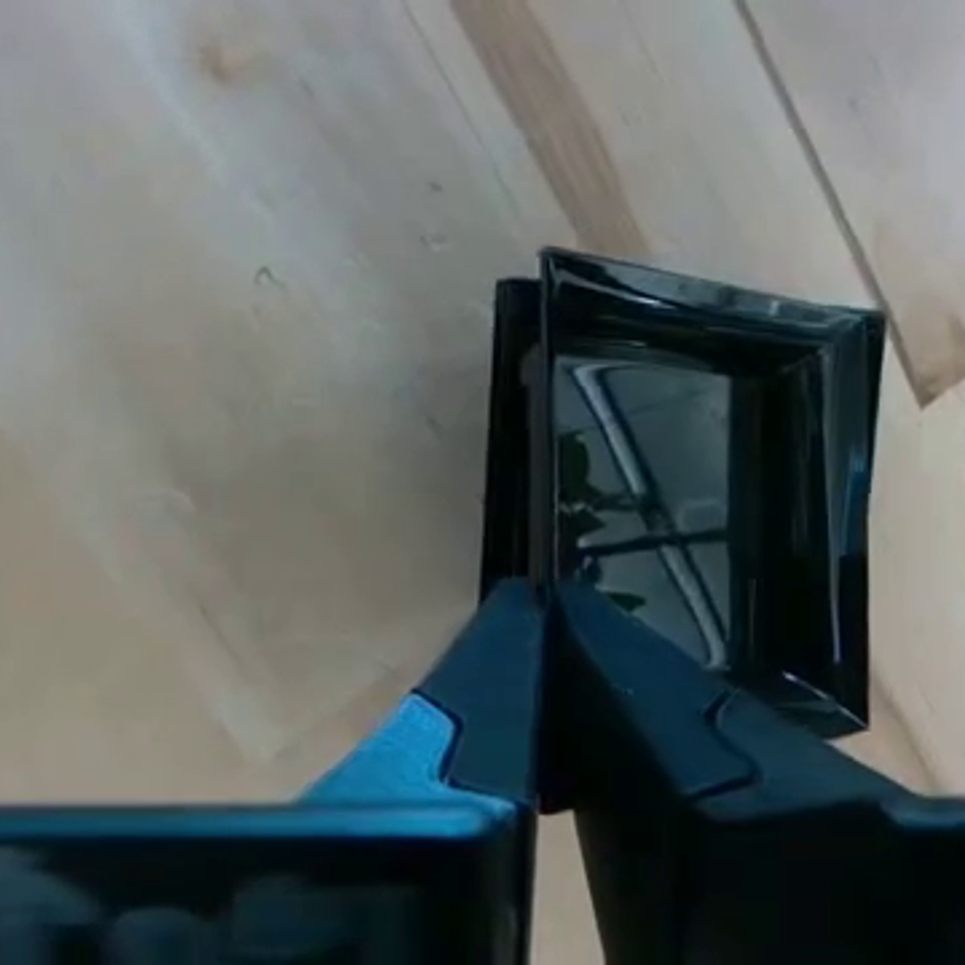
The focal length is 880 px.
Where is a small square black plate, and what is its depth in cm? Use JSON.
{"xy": [684, 387], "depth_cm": 13.4}
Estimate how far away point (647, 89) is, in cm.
13.9
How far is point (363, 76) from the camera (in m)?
0.13
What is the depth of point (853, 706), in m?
0.13
